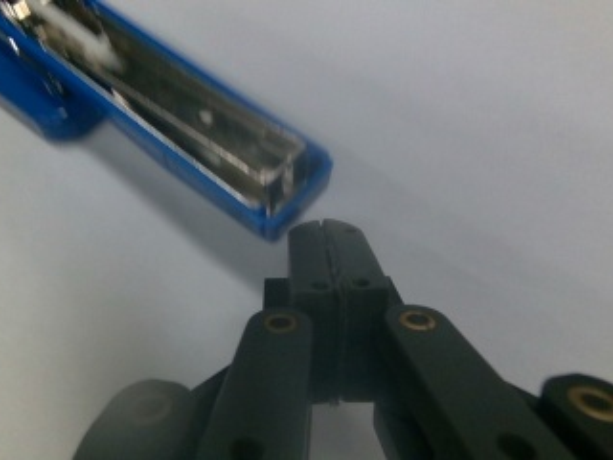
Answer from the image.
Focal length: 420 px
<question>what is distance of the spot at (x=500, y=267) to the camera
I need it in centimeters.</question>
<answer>12.4 centimeters from the camera.</answer>
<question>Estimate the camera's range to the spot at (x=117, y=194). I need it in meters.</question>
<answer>About 0.127 meters from the camera.</answer>
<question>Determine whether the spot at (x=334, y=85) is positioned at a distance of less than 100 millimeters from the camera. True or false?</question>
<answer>false</answer>
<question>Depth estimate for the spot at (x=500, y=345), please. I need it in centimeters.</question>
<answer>The camera is 11.6 centimeters from the spot at (x=500, y=345).</answer>
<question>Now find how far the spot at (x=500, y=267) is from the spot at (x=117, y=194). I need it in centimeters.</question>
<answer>About 11.8 centimeters apart.</answer>
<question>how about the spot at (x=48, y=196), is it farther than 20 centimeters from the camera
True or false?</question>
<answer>false</answer>
